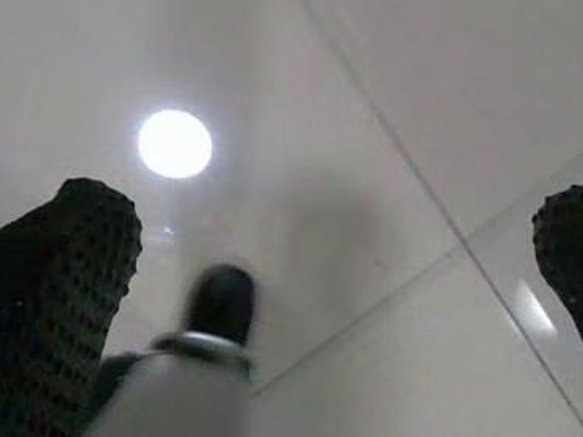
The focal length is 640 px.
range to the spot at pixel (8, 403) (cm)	6.4
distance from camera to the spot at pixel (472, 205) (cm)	61.6
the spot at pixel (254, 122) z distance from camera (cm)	59.8
